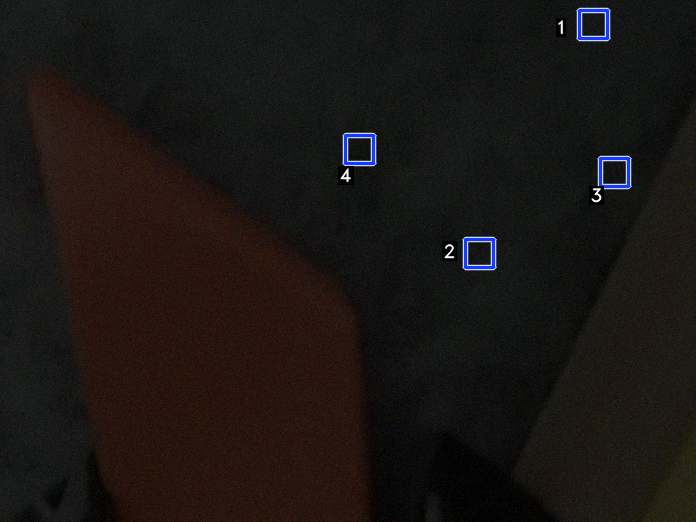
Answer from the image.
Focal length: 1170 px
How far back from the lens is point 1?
4.2 inches
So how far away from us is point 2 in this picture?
4.4 inches
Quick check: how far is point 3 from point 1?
0.5 inches
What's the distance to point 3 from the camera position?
4.4 inches
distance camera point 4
4.2 inches
